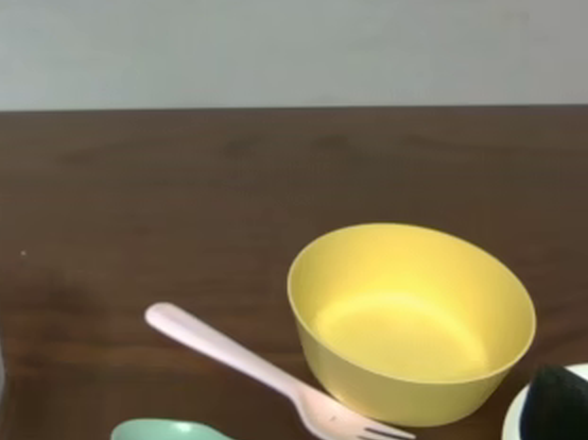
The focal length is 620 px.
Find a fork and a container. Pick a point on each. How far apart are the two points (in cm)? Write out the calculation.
Fork: pixel (354, 433), depth ≈ 28.5 cm
Container: pixel (413, 308), depth ≈ 35.8 cm
Difference in the image plane ≈ 6.6 cm
Depth difference = 35.8 − 28.5 = 7.3 cm
Straight-line distance = √(difference in the image plane² + depth difference²) = √(6.6² + 7.3²) = 9.8 cm
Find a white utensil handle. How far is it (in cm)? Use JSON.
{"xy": [171, 320], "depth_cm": 35.1}
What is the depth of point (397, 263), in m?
0.358
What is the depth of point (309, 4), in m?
0.551
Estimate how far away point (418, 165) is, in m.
0.510
